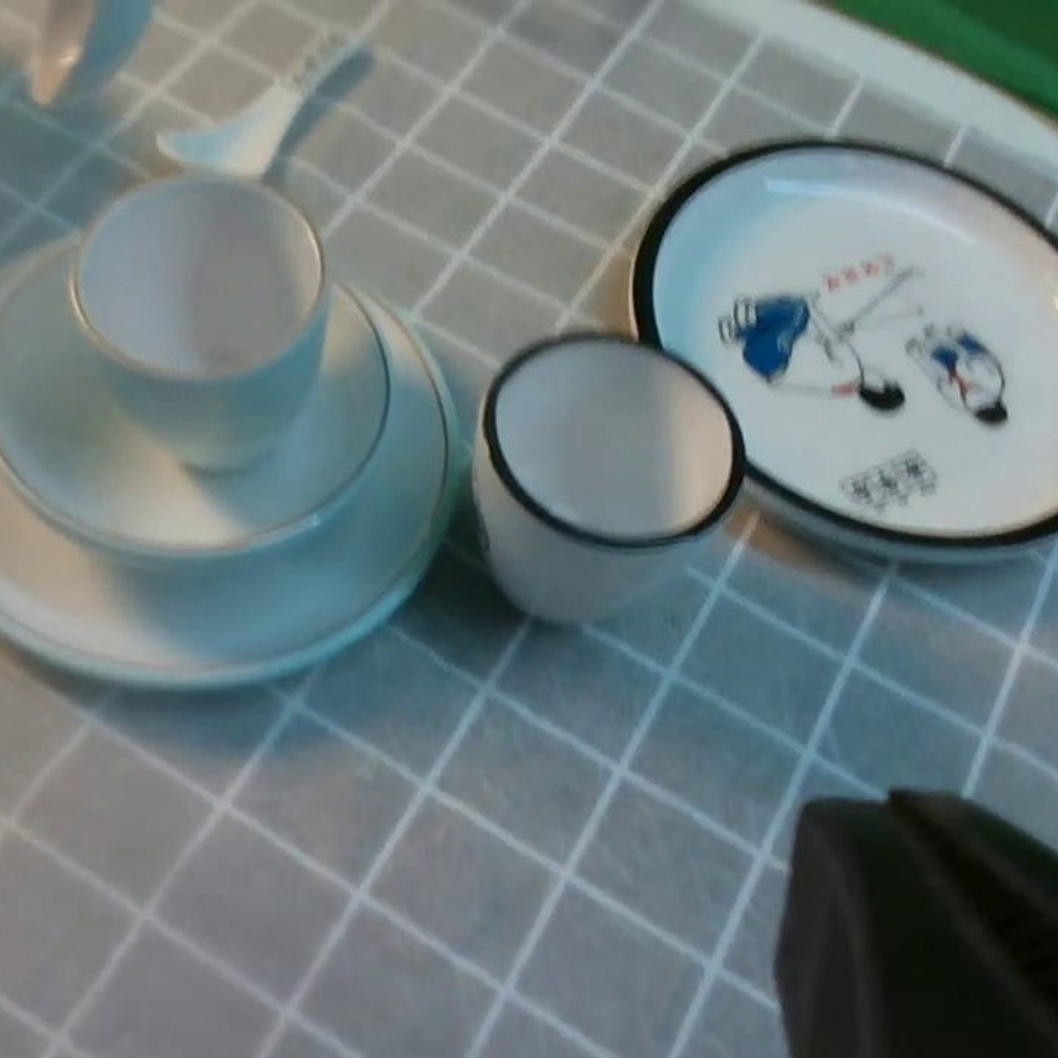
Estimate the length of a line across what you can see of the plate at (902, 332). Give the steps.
Actual span ≈ 18.9 cm
Edge pixels: (752, 150), (1038, 542)
Apparent span = √((1038 − 752)² + (542 − 150)²) = 485 px
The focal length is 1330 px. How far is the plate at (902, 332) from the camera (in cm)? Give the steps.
Distance from the camera = focal length × actual span / apparent span = 1330 × 18.9 / 485 = 51.8 cm
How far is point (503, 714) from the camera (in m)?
0.42
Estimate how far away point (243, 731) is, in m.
0.41
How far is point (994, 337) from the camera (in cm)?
51.7
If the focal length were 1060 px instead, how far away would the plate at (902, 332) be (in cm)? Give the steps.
Distance from the camera = focal length × actual span / apparent span = 1060 × 18.9 / 485 = 41.3 cm
